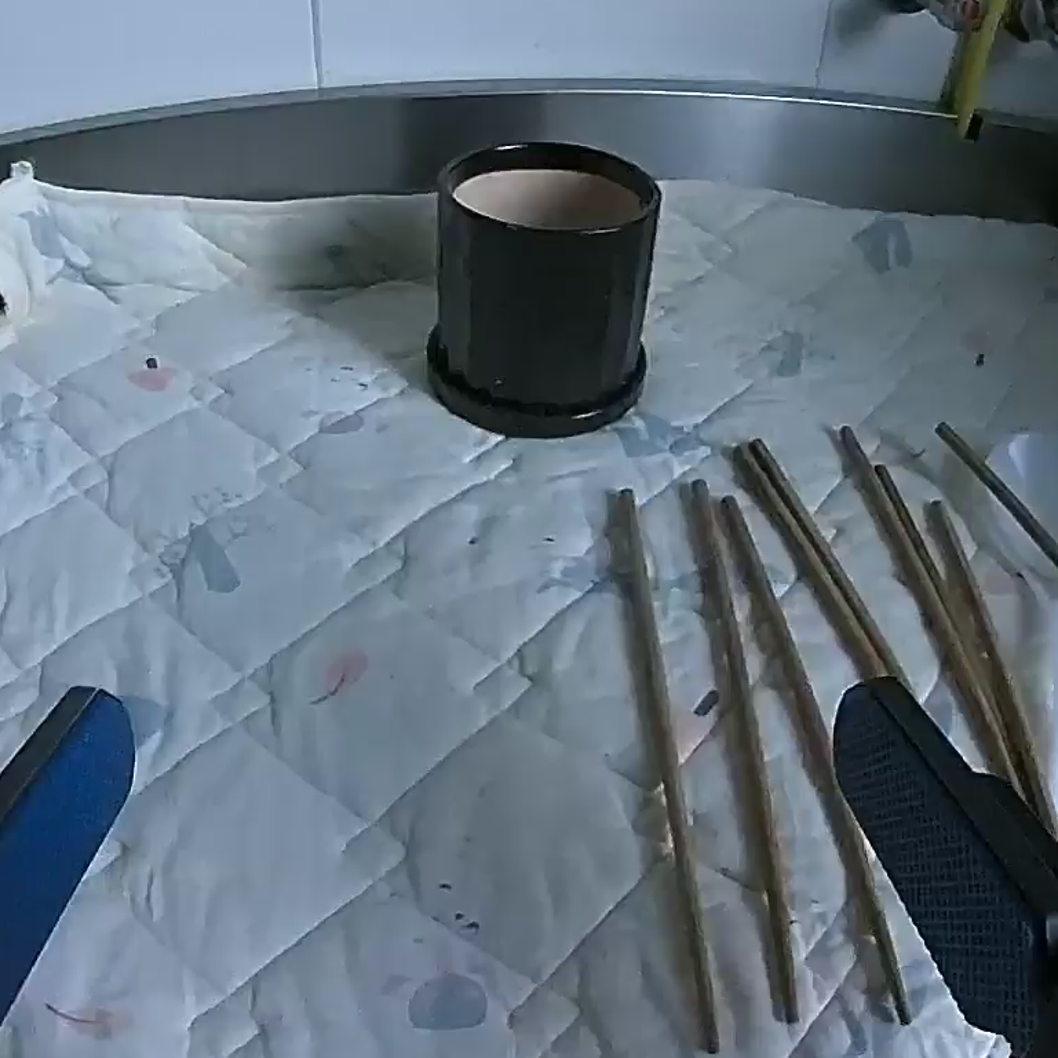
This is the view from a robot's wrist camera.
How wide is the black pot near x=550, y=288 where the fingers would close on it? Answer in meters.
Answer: 0.096
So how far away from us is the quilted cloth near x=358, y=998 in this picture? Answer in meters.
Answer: 0.215
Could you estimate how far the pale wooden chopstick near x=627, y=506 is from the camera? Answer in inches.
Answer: 14.6
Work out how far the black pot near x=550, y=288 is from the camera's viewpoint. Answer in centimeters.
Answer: 36.1
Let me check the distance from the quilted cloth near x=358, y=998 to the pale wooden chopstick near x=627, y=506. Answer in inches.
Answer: 9.2
